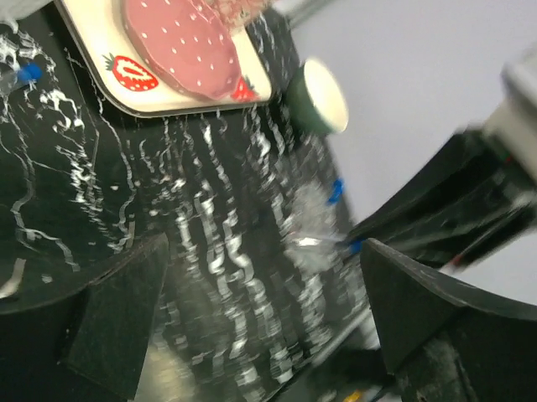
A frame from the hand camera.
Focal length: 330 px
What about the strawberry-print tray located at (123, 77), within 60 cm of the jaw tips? Yes.
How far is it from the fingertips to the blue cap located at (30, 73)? 29.8 cm.
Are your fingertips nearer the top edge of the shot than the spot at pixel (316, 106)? No.
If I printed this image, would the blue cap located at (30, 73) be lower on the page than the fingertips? No.
